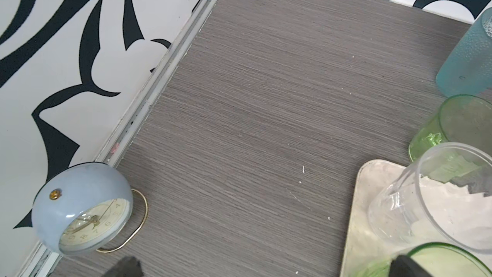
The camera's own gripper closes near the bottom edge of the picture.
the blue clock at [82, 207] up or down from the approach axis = down
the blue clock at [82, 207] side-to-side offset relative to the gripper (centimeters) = left 16.9
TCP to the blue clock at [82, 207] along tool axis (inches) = 4.9
